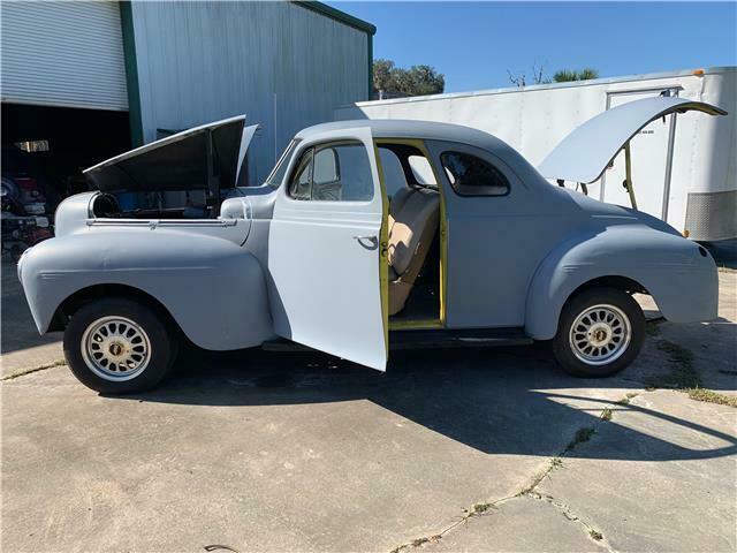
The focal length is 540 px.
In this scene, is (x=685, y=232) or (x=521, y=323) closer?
(x=521, y=323)

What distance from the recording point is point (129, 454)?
335cm

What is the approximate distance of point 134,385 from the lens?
13.6 ft

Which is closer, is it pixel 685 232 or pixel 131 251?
pixel 131 251

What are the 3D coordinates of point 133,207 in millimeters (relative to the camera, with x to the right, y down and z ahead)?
(-3702, -1077, 8500)

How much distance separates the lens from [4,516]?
9.03ft

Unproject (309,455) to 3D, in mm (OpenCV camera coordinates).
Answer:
(-368, 1110, 3354)

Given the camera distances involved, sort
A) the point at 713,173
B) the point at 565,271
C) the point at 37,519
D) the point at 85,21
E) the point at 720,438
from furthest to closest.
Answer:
1. the point at 85,21
2. the point at 713,173
3. the point at 565,271
4. the point at 720,438
5. the point at 37,519

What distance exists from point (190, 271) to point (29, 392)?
5.53 ft

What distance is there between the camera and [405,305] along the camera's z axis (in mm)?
4508

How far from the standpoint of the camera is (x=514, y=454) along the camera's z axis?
338 cm

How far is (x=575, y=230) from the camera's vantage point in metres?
4.47

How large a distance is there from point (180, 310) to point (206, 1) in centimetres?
1110

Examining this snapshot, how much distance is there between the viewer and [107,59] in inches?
432

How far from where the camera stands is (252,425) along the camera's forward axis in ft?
12.2

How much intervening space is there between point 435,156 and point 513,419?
2061 mm

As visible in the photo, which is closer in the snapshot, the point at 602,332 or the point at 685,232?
the point at 602,332

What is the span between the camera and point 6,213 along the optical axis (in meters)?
11.1

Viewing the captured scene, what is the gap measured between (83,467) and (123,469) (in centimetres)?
25

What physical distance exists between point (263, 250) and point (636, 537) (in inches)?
120

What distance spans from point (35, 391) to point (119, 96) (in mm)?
8755

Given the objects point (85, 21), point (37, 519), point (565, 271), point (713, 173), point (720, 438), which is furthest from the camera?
point (85, 21)

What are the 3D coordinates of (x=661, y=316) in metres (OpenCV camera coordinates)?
(2.55, 0.35, 4.71)
